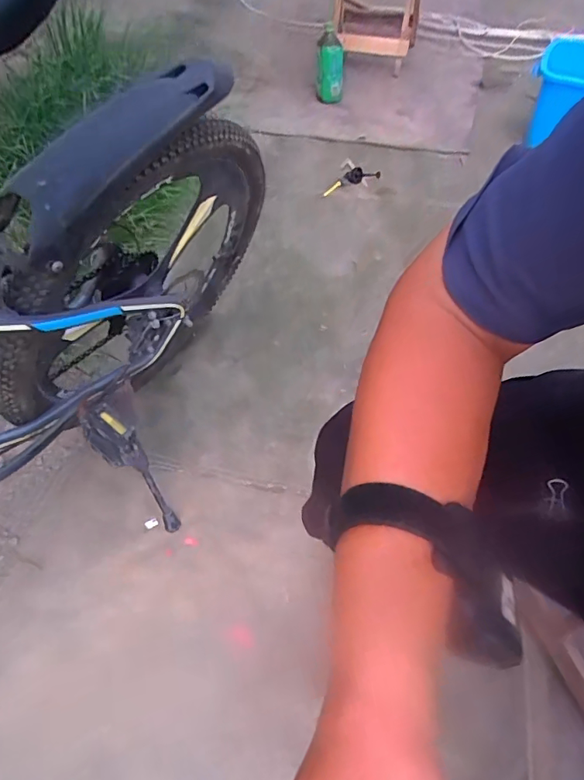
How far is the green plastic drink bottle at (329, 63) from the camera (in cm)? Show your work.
Edge pixels: (331, 23), (327, 104)
Real size: about 25.0 cm
Size in the image = sqrt((331 - 327)^2 + (104 - 23)^2) = 81 px
Focal length: about 500 px
Distance from the camera = focal length * real size / size in the image = 500 * 25.0 / 81 = 154.3 cm
